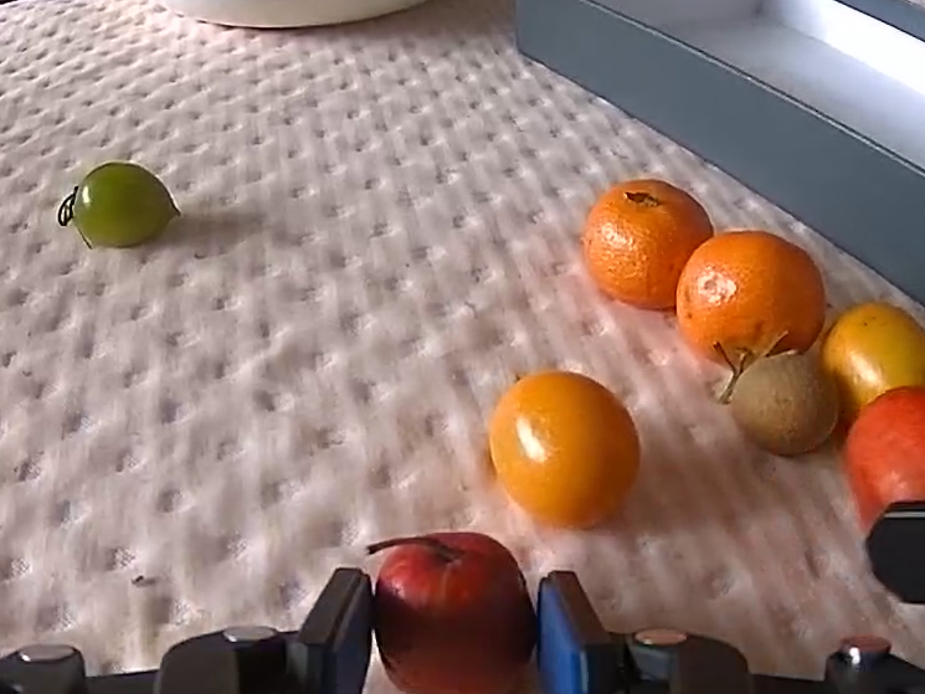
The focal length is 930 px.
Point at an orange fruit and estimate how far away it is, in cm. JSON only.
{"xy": [564, 448], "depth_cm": 18.6}
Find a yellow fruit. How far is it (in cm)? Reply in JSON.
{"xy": [885, 355], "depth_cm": 20.7}
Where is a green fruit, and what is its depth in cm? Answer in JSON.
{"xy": [119, 204], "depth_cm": 27.2}
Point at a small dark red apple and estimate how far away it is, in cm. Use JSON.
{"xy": [455, 616], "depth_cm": 14.9}
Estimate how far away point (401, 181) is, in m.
0.32
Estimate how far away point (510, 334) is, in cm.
25.2
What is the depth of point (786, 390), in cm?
20.6
